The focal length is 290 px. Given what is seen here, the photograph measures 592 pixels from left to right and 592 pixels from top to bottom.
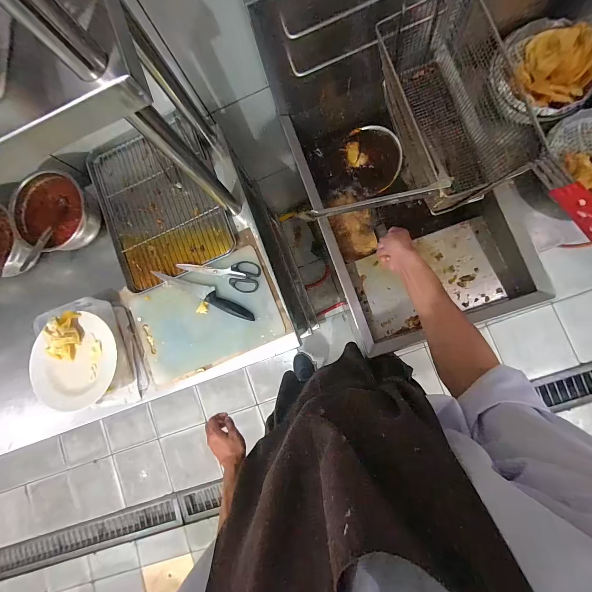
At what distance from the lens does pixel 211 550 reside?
0.911 feet

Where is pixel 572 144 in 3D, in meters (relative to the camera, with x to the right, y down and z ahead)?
(0.715, -0.393, 0.751)

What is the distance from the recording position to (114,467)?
5.515 ft

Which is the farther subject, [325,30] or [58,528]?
[58,528]

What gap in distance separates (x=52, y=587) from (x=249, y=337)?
7.250 feet

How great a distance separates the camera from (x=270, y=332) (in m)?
0.683

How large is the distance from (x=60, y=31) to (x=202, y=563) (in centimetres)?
49.6

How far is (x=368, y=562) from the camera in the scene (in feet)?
0.608

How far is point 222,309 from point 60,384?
0.406 metres

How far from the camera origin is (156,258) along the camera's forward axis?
73.6 centimetres

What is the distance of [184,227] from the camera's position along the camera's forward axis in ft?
2.417

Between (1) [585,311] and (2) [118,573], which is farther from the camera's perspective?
(2) [118,573]

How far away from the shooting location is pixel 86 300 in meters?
0.695

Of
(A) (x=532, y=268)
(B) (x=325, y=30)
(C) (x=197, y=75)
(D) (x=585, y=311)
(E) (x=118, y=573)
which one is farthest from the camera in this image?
(E) (x=118, y=573)

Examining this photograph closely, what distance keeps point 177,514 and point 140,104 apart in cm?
191.7

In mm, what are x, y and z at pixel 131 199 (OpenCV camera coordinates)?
(-428, -251, 757)

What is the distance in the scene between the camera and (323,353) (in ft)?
4.937

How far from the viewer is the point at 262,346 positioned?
2.269 ft

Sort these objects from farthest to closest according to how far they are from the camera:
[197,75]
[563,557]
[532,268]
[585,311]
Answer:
[585,311] → [197,75] → [532,268] → [563,557]

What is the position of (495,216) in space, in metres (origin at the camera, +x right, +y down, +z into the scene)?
(0.446, -0.177, 0.647)

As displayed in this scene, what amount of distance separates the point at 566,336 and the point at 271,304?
1.463 m

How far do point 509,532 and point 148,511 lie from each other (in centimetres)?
208.3

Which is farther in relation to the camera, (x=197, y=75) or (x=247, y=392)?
(x=247, y=392)
